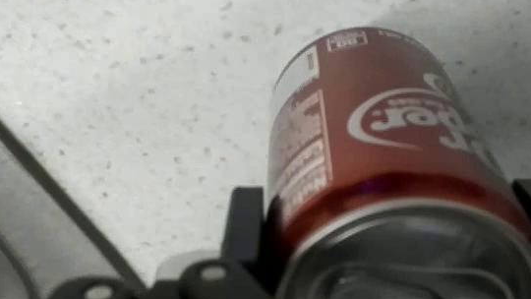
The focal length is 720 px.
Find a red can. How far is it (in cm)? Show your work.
Pixel: (400, 224)
Endpoints: (271, 222), (513, 193)
Apparent size = sqrt((513 - 271)**2 + (222 - 193)**2) = 244 px
Actual size ~ 4.8 cm
Depth = focal length * actual size / apparent size = 720 * 4.8 / 244 = 14.2 cm
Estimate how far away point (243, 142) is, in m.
0.270
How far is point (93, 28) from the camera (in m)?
0.249
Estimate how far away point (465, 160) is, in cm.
14.6
